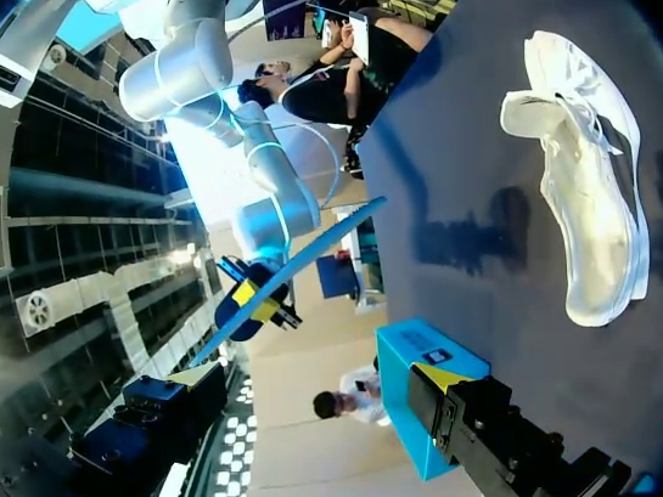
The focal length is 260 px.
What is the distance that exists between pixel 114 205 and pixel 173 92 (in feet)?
17.309

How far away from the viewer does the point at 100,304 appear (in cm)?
297.9

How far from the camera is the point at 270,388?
2.363m

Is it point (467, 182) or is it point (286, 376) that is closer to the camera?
point (467, 182)

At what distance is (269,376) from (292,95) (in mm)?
2594

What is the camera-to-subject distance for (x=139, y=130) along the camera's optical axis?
4.236m

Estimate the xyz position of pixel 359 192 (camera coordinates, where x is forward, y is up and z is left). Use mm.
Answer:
(2249, 499, -250)

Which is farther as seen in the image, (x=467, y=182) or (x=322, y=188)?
(x=322, y=188)

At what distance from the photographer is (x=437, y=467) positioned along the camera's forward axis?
0.383m

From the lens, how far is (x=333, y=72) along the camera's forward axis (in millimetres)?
1229

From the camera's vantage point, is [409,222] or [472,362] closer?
[472,362]

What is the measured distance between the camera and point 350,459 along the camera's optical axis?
1547mm

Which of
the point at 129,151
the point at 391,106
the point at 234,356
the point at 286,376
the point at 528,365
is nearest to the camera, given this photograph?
the point at 528,365

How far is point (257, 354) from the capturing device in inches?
103.40

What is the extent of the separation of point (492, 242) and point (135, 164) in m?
6.198

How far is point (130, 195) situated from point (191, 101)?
5411 millimetres

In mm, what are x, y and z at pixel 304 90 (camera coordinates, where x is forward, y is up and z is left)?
(1218, 873, 133)

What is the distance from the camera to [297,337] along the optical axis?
2.635 metres

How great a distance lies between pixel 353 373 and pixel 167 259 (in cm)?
511.5

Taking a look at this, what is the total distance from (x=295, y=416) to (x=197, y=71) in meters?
2.657

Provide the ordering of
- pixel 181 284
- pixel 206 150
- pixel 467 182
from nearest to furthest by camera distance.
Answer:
pixel 467 182 → pixel 206 150 → pixel 181 284

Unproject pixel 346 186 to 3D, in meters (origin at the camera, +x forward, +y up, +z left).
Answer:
(2.229, 0.548, -0.131)

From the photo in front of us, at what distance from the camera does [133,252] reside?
4135 millimetres
